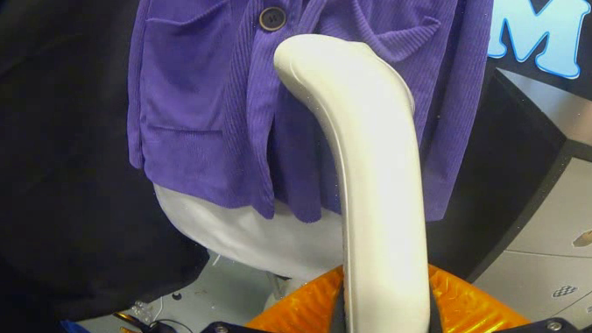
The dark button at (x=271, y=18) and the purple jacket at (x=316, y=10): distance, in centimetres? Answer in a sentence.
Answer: The estimated distance from the purple jacket at (x=316, y=10) to the dark button at (x=271, y=18) is 3.5 centimetres.
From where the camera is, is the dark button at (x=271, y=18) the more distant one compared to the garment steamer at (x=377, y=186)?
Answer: Yes
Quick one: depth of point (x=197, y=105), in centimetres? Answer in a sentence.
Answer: The depth of point (x=197, y=105) is 26.2 centimetres.
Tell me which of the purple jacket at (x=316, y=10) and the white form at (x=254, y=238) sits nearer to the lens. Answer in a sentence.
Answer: The nearer to the camera, of the purple jacket at (x=316, y=10) and the white form at (x=254, y=238), is the purple jacket.
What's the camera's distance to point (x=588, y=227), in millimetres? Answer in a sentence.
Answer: Point (x=588, y=227) sits 177 millimetres from the camera.
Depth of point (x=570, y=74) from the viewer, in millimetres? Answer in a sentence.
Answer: From the lens, point (x=570, y=74) is about 487 millimetres away.
